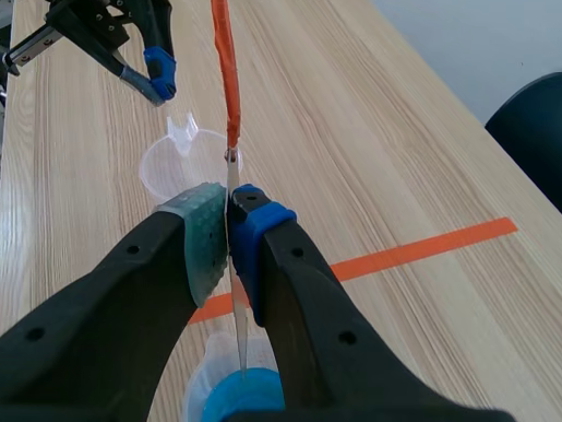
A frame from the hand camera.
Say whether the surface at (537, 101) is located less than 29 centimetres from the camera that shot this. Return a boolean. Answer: False
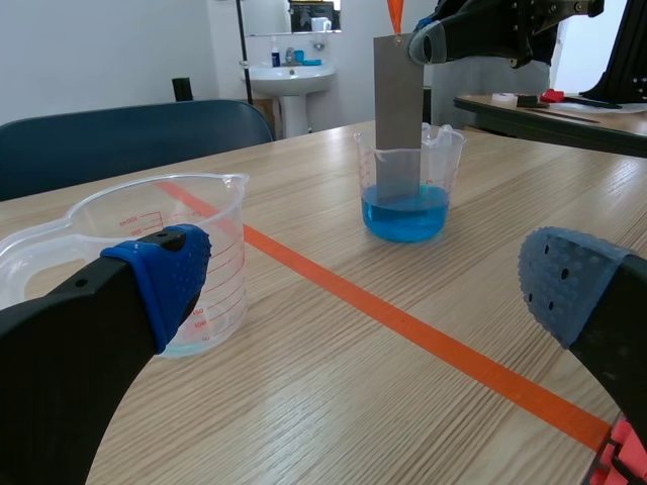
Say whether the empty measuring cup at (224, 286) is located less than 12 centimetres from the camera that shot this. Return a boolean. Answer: False
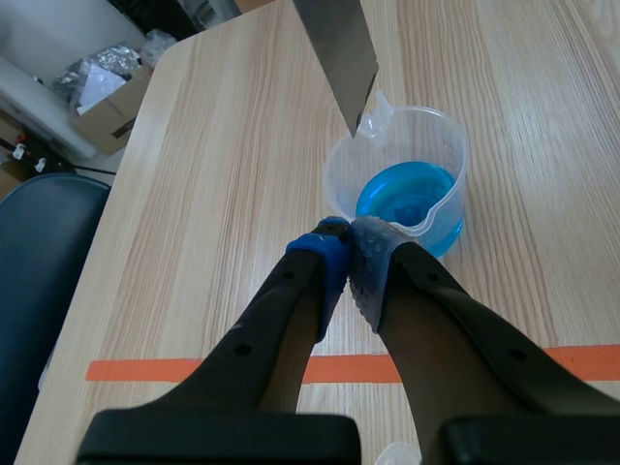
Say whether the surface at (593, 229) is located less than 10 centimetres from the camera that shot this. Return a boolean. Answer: False
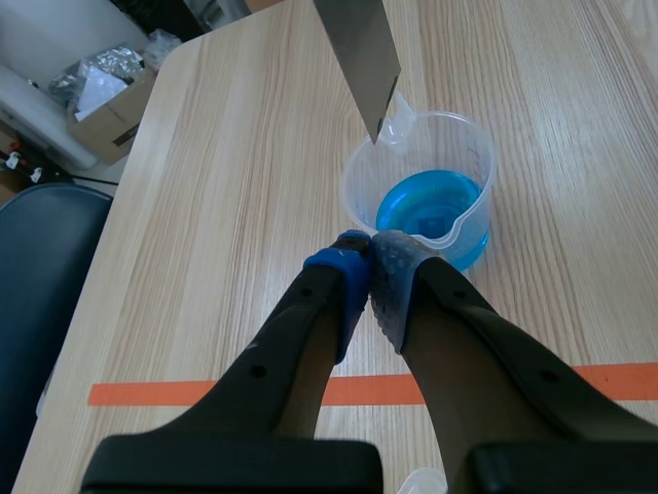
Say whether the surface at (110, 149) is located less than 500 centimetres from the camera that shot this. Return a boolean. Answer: True
